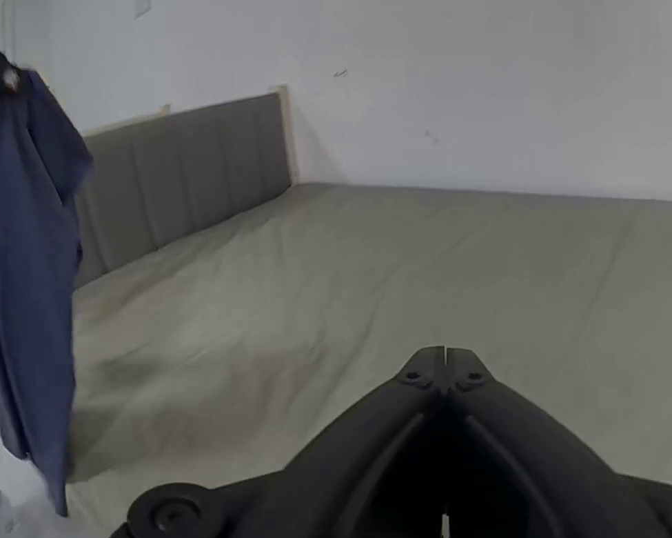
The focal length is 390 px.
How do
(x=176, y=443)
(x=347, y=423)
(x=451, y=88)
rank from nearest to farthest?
(x=347, y=423)
(x=176, y=443)
(x=451, y=88)

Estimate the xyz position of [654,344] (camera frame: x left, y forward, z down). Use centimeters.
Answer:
(-42.7, 41.8, 13.1)

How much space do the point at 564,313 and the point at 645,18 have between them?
2.710ft

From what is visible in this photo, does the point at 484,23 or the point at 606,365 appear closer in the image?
the point at 606,365

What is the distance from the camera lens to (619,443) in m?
0.324

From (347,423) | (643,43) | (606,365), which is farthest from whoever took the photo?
(643,43)

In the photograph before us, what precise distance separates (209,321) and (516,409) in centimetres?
70.4

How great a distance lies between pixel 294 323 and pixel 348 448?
0.605 meters

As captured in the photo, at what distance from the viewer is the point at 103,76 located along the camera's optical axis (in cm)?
228.0

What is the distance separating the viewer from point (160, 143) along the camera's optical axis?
1.043 metres

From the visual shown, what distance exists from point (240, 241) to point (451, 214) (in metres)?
0.567

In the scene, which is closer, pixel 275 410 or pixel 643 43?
pixel 275 410

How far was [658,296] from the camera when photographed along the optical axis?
0.498m

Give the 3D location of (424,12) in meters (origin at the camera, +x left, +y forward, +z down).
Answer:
(-0.233, 0.978, -0.765)

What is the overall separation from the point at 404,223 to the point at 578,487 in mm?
963

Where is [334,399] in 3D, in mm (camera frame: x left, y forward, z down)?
(8, 503, 170)

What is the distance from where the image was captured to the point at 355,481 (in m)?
0.067

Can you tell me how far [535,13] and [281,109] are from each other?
0.968 meters

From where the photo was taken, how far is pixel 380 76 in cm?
116.1

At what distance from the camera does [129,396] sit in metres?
0.557

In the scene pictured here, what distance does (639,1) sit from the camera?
2.005 feet

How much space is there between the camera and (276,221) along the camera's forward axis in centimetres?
114.9

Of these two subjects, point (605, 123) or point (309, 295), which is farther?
point (605, 123)
